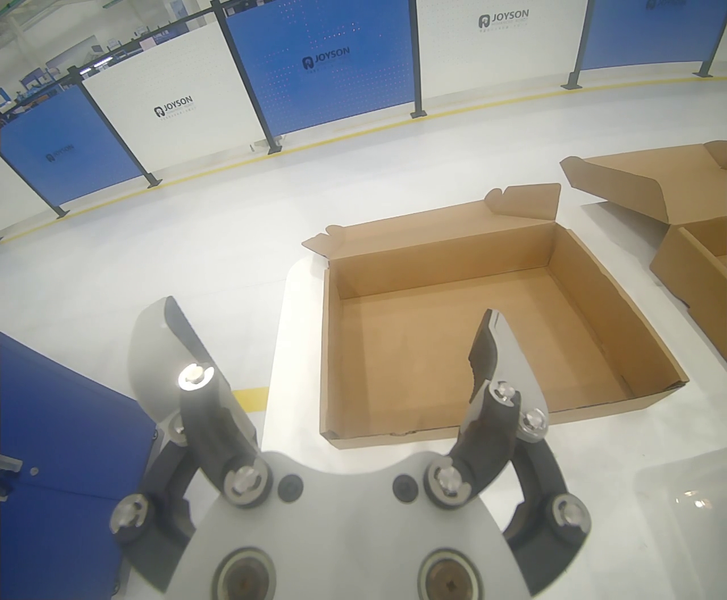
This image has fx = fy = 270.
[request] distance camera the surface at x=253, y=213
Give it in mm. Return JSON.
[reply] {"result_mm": 2115}
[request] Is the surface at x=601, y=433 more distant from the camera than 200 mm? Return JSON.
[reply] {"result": true}
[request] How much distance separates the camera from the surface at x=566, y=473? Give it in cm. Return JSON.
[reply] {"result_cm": 23}
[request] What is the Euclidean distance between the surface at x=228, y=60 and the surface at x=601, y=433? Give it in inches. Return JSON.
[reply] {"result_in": 129}
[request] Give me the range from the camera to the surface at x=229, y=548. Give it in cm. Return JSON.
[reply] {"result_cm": 5}
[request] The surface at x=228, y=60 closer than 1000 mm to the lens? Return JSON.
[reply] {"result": false}
